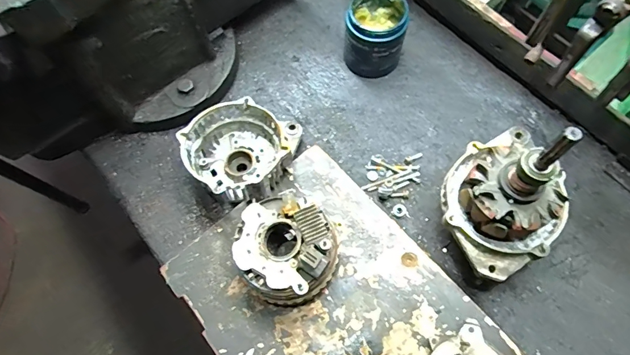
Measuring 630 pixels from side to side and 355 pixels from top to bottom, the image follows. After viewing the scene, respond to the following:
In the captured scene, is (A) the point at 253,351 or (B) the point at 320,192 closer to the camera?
(A) the point at 253,351

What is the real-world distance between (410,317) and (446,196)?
15.2cm

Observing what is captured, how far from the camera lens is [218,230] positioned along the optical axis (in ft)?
1.774

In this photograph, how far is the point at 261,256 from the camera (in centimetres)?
43.1

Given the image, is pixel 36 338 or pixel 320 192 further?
pixel 36 338

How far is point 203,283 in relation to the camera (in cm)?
51.4

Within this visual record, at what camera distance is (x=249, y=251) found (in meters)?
0.429

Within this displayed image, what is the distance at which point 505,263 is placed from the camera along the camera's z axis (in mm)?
441

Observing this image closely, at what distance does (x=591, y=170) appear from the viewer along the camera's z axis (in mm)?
563

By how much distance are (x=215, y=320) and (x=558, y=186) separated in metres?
0.425

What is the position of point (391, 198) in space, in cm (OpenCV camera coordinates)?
(10.8, 3.0, 56.1)

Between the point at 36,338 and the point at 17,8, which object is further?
the point at 36,338

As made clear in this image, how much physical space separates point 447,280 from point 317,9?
50.8 centimetres

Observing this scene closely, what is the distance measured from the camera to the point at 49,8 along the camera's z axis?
0.388 metres

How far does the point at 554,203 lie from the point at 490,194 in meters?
0.065

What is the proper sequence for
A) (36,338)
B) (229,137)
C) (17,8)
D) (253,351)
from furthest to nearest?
(36,338)
(229,137)
(253,351)
(17,8)

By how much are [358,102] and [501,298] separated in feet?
1.140

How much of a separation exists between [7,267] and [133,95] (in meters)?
1.349

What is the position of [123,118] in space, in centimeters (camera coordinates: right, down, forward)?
(-28.3, -8.8, 58.8)

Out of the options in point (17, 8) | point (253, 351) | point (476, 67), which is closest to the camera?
point (17, 8)

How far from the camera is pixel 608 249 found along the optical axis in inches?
20.56

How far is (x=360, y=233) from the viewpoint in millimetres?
524

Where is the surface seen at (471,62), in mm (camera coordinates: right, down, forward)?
(257, -188, 653)
